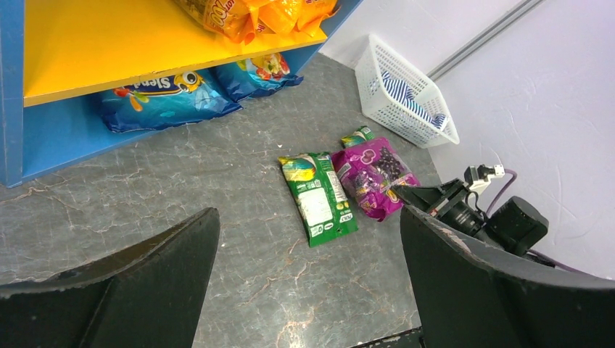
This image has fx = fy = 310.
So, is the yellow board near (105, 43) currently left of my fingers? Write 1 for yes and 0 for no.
1
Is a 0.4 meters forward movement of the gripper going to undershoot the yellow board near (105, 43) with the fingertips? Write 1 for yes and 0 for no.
0
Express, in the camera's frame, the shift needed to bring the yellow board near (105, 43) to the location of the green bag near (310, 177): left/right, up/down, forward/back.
right: 0.188 meters, down: 0.125 meters, forward: 0.266 meters
